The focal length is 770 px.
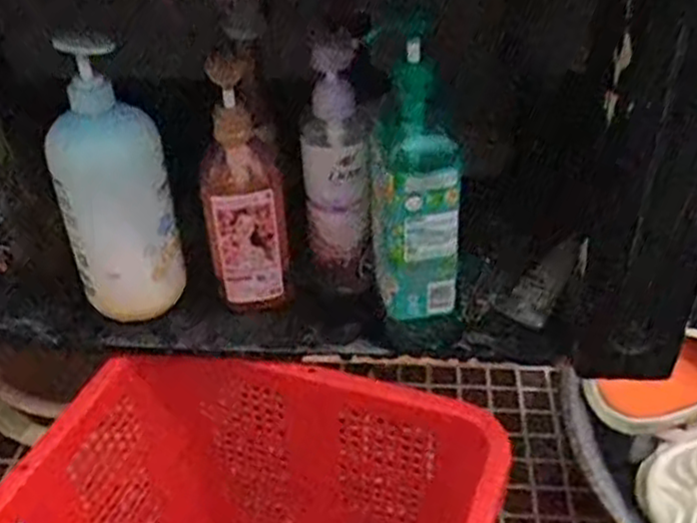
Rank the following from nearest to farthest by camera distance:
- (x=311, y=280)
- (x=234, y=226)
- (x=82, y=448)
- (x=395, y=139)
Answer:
(x=395, y=139)
(x=234, y=226)
(x=311, y=280)
(x=82, y=448)

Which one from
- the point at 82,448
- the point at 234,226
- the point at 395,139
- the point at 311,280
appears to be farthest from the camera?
the point at 82,448

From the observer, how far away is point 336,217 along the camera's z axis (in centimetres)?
69.4

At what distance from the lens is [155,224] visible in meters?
0.678

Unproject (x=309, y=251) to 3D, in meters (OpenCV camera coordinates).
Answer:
(-0.037, -0.009, 0.730)

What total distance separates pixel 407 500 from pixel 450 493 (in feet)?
0.159

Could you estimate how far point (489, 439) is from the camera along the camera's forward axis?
2.103 ft

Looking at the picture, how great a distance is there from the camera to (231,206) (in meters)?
0.653

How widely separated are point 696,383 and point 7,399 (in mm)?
825

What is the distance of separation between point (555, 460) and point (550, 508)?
0.060m

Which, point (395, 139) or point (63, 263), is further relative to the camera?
point (63, 263)

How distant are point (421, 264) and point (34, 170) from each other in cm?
36.1

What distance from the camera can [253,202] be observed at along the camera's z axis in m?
0.651

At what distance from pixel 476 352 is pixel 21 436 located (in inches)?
21.99

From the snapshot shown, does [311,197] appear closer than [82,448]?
Yes

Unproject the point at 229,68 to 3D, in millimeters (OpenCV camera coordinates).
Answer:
(-95, -155, 616)

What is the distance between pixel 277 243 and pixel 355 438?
19.4 cm

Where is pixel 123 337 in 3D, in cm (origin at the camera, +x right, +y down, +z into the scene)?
(-20.6, 6.9, 70.3)

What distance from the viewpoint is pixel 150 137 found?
648 millimetres

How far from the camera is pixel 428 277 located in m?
0.630

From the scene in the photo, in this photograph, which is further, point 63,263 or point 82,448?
point 82,448

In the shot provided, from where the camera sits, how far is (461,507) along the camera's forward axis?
2.302 ft

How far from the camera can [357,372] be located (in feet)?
2.231
